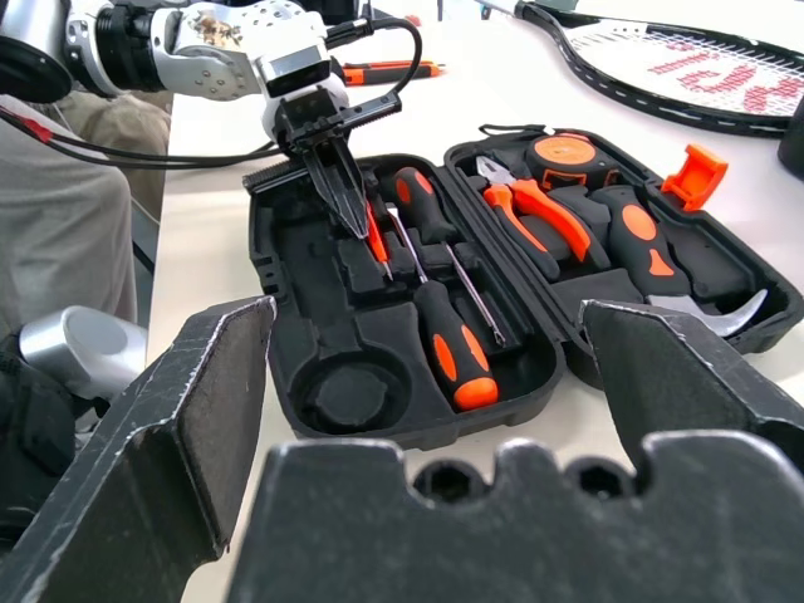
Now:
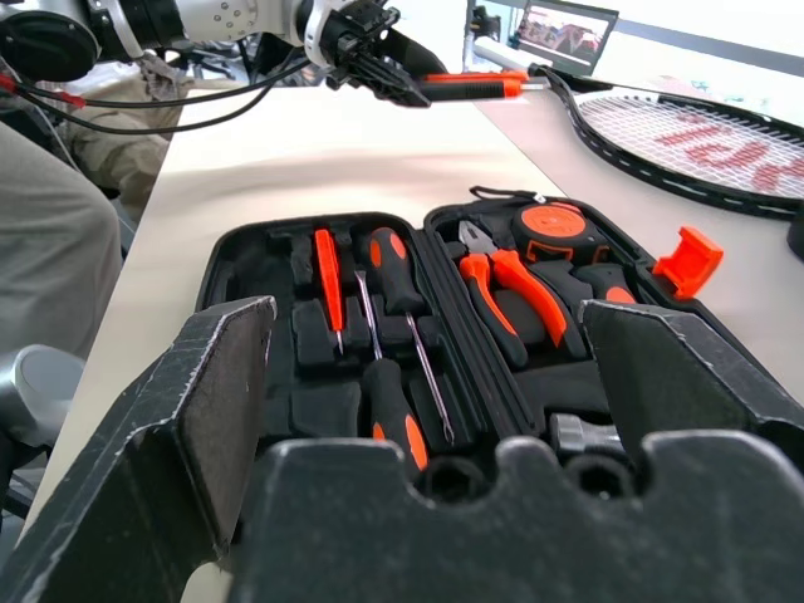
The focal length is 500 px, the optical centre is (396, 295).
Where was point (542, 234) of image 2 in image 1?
[556, 162]
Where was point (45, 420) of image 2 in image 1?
[98, 373]
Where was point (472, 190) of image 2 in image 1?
[481, 128]
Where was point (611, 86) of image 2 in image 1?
[598, 19]
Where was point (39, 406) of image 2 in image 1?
[89, 361]
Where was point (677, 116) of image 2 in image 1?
[666, 45]
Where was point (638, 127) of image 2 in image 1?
[630, 58]
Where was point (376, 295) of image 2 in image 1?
[411, 229]
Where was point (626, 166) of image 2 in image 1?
[622, 97]
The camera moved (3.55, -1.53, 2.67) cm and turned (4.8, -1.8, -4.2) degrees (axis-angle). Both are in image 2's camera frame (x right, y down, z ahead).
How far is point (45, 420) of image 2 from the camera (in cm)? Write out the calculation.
In image 1: (98, 373)
Lens distortion: small
Corrected for the turn = (98, 373) rotated by (-4.8, 1.8, 4.2) degrees = (108, 393)
Parallax in x = 108 - 45 = 63 px
Pixels from centre = 108 - 396 = -288 px
Depth = (focal length × move right - pixels from centre × move ahead) / parallax = (500 × 3.55 - (-288) × 2.67) / 63 = (1775 - (-768.96)) / 63 = 2543.96 / 63 = 40.4 cm
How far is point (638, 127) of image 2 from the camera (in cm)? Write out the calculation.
In image 1: (630, 58)
Lens distortion: small
Corrected for the turn = (630, 58) rotated by (-4.8, 1.8, 4.2) degrees = (656, 122)
Parallax in x = 656 - 638 = 18 px
Pixels from centre = 656 - 396 = 260 px
Depth = (focal length × move right - pixels from centre × move ahead) / parallax = (500 × 3.55 - 260 × 2.67) / 18 = (1775 - 694.2) / 18 = 1080.8 / 18 = 60.0 cm
